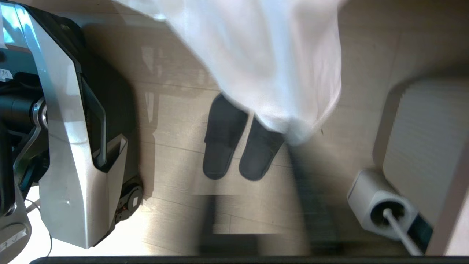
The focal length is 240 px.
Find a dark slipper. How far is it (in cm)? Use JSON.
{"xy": [227, 117], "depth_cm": 71.5}
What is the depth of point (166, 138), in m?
0.810
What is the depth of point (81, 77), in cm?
56.2
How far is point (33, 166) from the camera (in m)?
0.664
